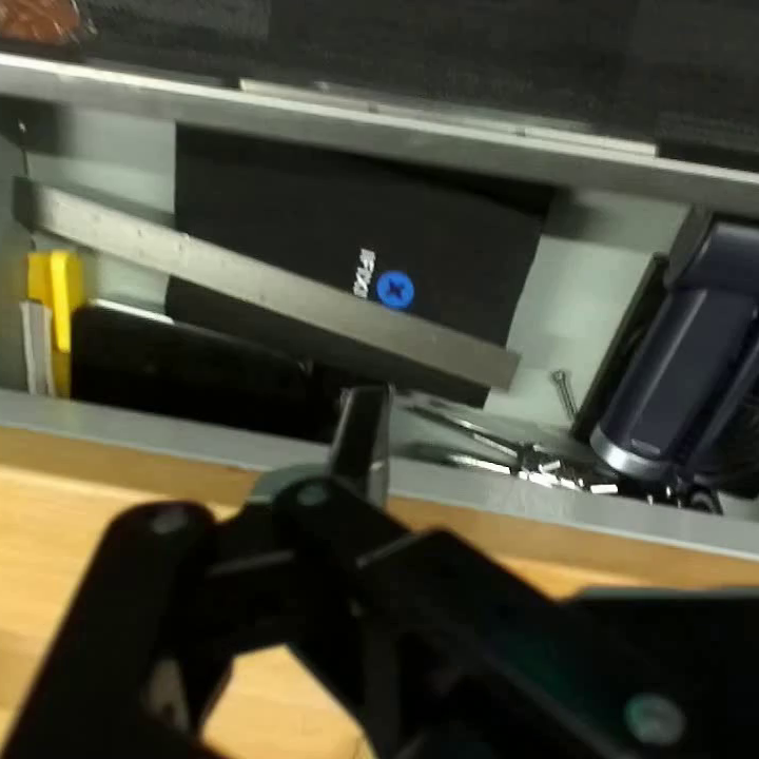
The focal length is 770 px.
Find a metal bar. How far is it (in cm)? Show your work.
Position in the image: (268, 285)
Opposite edges: (22, 199), (514, 374)
Span in the image = sqrt((514 - 22)**2 + (374 - 199)**2) = 522 px
True span ~ 30.9 cm
Distance from the camera = focal length * true span / span in the image = 770 * 30.9 / 522 = 45.6 cm
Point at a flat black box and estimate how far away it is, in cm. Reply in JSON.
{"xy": [436, 212], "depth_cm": 43.4}
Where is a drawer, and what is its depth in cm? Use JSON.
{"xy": [600, 265], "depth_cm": 46.3}
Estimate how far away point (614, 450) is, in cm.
46.2
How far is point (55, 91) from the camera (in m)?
0.369
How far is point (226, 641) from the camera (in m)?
0.114
